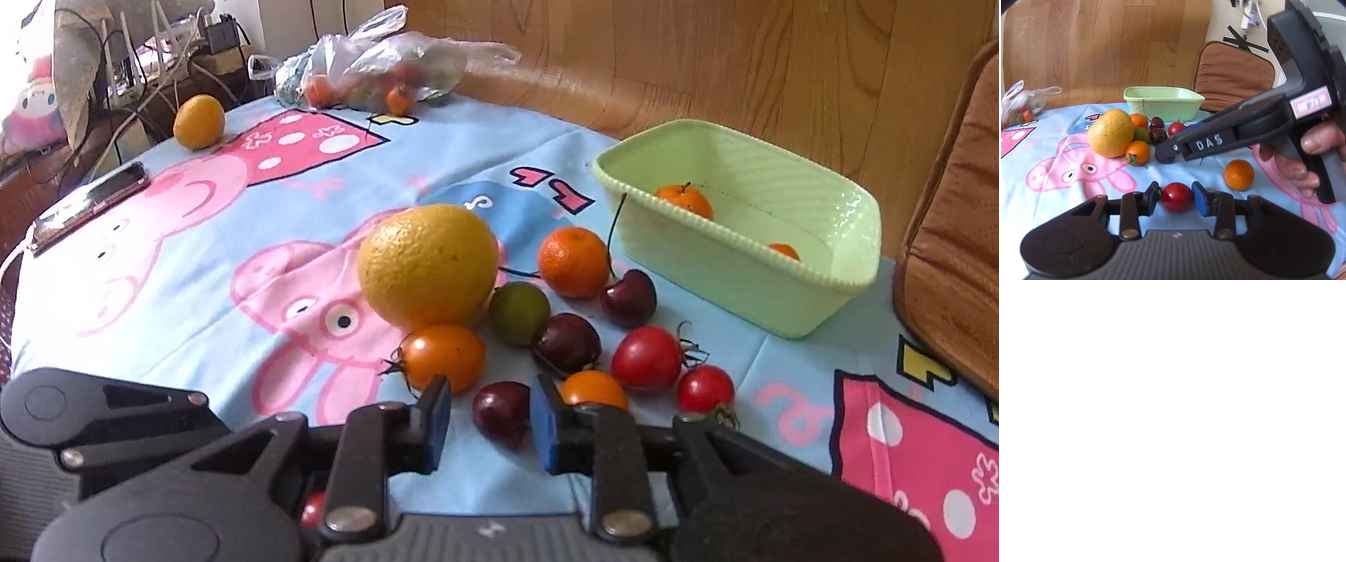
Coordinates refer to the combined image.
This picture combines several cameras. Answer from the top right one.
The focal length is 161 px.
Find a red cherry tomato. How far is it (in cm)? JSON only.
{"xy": [1177, 197], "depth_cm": 13.3}
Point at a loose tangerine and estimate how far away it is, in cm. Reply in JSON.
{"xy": [1238, 175], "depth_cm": 16.8}
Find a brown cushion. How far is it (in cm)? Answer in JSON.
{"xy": [1232, 73], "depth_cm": 51.9}
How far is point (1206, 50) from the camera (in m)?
0.461
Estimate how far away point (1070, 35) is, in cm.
31.7
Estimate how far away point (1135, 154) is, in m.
0.186
